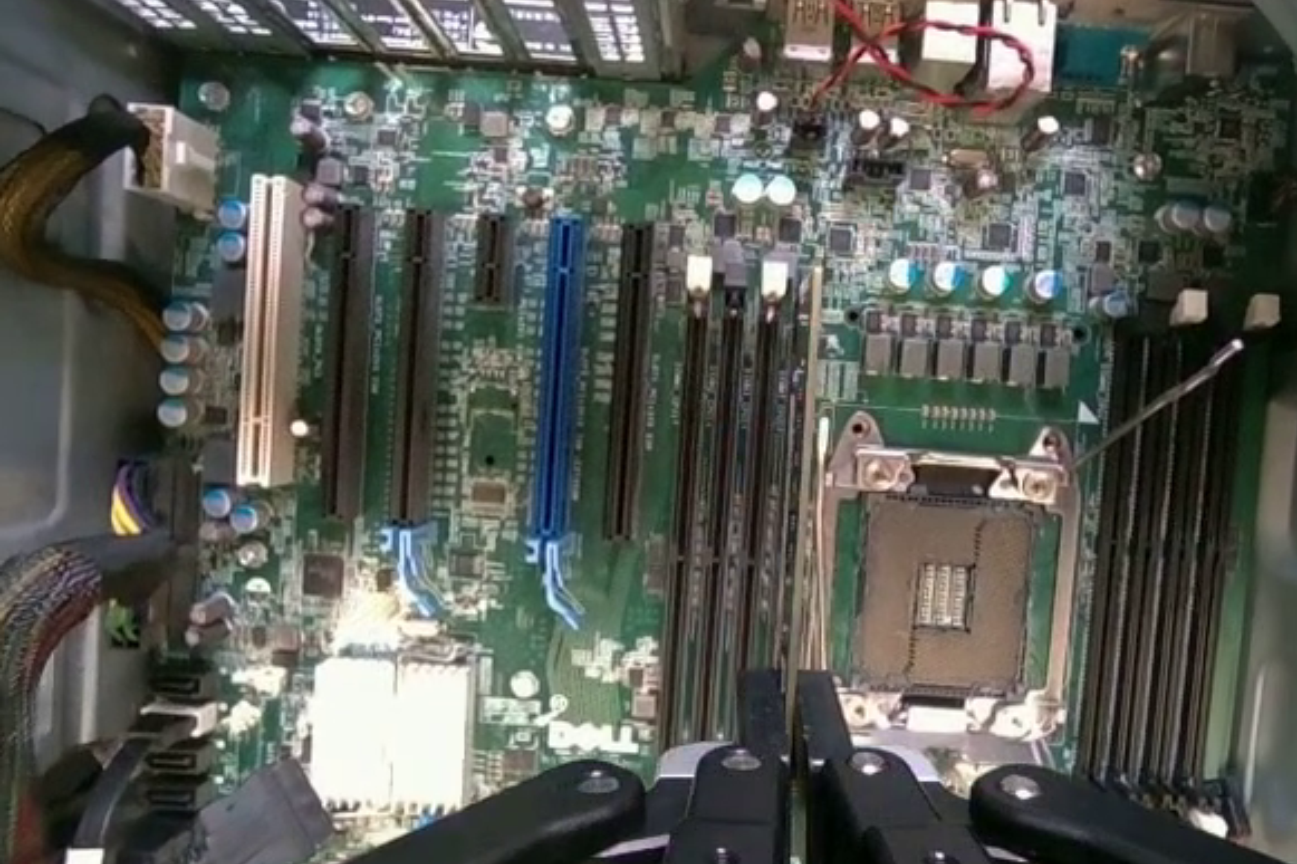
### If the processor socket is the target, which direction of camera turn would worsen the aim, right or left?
left

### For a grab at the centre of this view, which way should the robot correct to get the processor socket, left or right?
right

